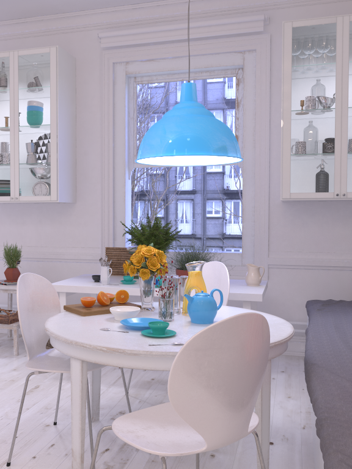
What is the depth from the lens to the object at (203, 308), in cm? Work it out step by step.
Opposite edges: (184, 297), (222, 297)
Real size across the line of sight ~ 17.8 cm
Size in the image = 222 - 184 = 38 px
Focal length ~ 540 px
Distance from the camera = focal length * real size / size in the image = 540 * 17.8 / 38 = 252.9 cm
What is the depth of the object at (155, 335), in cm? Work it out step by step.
Opposite edges: (141, 333), (176, 333)
Real size across the line of sight ~ 14.4 cm
Size in the image = 176 - 141 = 35 px
Distance from the camera = focal length * real size / size in the image = 540 * 14.4 / 35 = 222.2 cm
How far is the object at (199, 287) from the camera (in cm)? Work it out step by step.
Opposite edges: (191, 262), (186, 314)
Real size across the line of sight ~ 26.1 cm
Size in the image = sqrt((191 - 186)**2 + (314 - 262)**2) = 52 px
Distance from the camera = focal length * real size / size in the image = 540 * 26.1 / 52 = 271.0 cm
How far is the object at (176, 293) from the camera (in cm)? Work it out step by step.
Opposite edges: (175, 275), (175, 313)
Real size across the line of sight ~ 19.7 cm
Size in the image = 313 - 275 = 38 px
Distance from the camera = focal length * real size / size in the image = 540 * 19.7 / 38 = 279.9 cm
